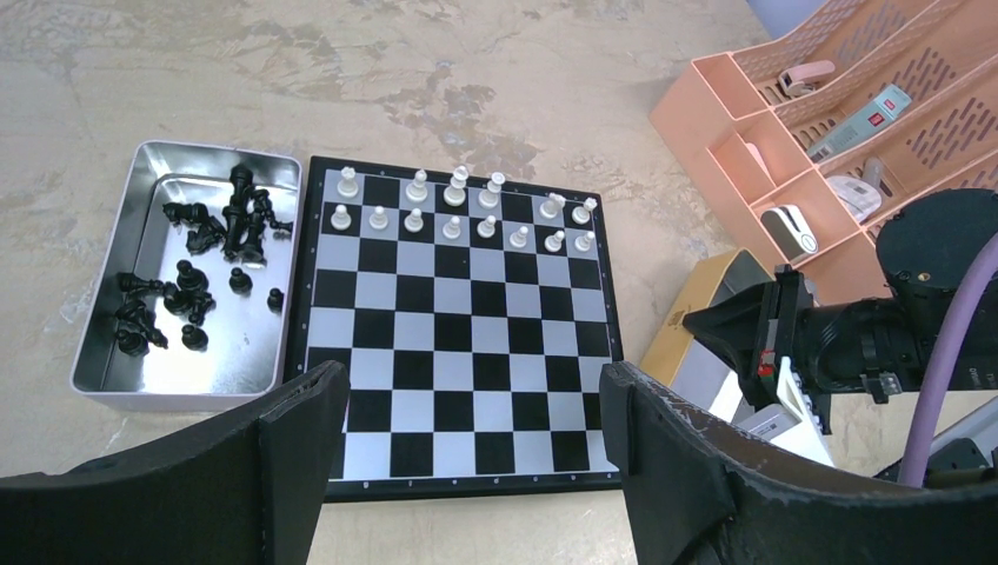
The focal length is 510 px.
**Does the TCP fall short of the silver tray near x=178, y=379 after 20 cm along its heading? Answer in JSON.**
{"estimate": false}

**In this picture, the board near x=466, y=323 is left of the gripper or right? Answer in JSON.**
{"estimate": "left"}

**Estimate how much forward motion is left before the fingertips draw even with the board. Use centimeters. Answer in JSON.**
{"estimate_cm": 18.1}

**Is the silver tray left or right of the robot hand? Answer in JSON.**
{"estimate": "left"}

